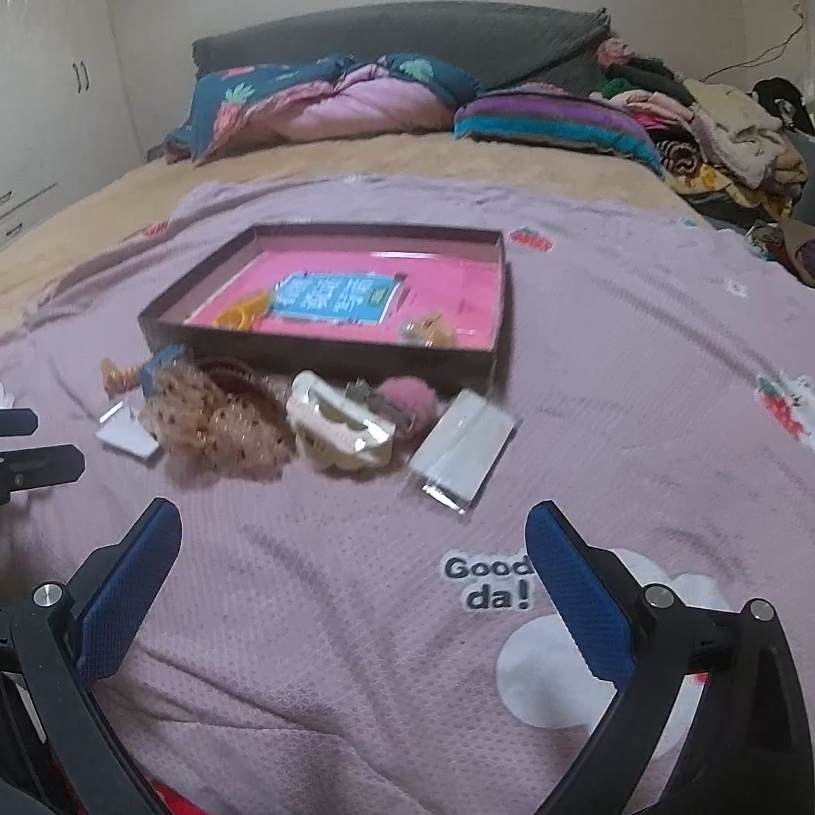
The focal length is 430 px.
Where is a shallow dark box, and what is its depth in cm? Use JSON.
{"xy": [451, 370], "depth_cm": 27.5}
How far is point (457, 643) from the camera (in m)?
0.163
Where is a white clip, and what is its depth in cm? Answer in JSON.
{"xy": [339, 430], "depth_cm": 24.2}
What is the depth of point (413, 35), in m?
1.509
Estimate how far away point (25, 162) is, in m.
1.610
